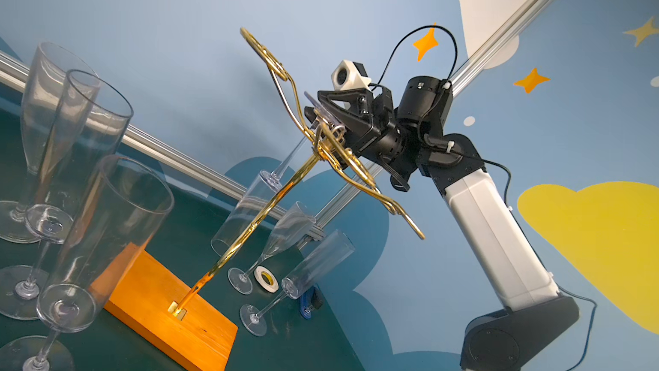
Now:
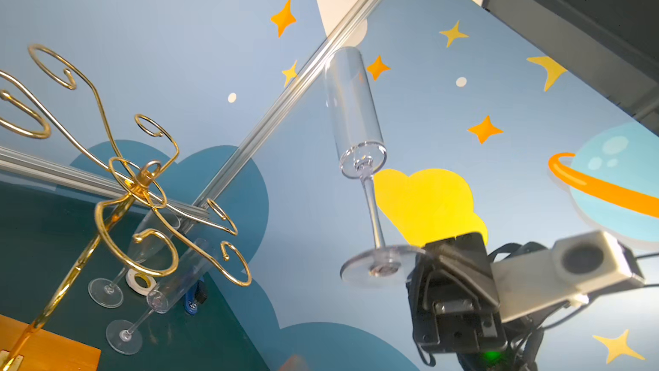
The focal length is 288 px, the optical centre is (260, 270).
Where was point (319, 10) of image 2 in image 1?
[461, 32]
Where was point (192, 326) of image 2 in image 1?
[306, 329]
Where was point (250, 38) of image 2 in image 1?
[387, 63]
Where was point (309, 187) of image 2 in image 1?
[436, 206]
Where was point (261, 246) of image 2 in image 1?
[375, 266]
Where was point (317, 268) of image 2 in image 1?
[443, 292]
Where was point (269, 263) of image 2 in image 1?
[383, 283]
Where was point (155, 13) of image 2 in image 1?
[310, 47]
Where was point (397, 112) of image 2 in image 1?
[559, 122]
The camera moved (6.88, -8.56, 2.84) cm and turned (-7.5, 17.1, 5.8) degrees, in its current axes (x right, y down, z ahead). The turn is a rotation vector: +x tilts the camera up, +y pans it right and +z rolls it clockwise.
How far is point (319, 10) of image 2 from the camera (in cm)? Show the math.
In image 1: (461, 32)
Lens distortion: small, but non-square pixels can throw off triangulation
Estimated depth ≈ 70.3 cm
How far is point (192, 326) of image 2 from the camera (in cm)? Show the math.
In image 1: (306, 329)
Lens distortion: small
Corrected for the turn = (306, 329) rotated by (7.5, -17.1, -5.8) degrees = (223, 290)
Disparity in y = 290 − 326 = -36 px
Pixels from centre = 290 − 270 = 20 px
Depth = (focal length × move down − pixels from centre × move ahead) / disparity = (288 × (-8.56) − 20 × 2.84) / (-36) = (-2465.28 − 56.8) / (-36) = -2522.08 / (-36) = 70.1 cm
